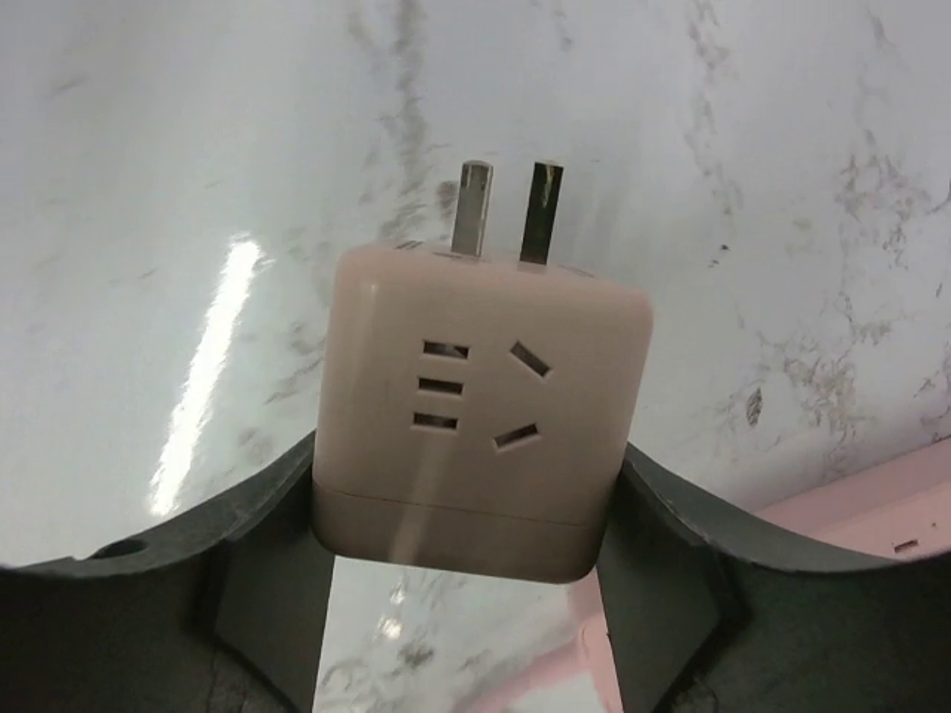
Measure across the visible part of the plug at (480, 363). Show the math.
True size: about 5.6 cm
Endpoints: (325, 343), (637, 385)
Size in the image = sqrt((637 - 325)^2 + (385 - 343)^2) = 315 px
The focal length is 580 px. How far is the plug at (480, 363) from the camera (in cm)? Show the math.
Depth = focal length * true size / size in the image = 580 * 5.6 / 315 = 10.3 cm
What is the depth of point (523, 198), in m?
0.192
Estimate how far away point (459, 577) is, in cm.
20.9
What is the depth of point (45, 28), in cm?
18.0
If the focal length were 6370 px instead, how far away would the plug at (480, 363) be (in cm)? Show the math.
Depth = focal length * true size / size in the image = 6370 * 5.6 / 315 = 113.2 cm
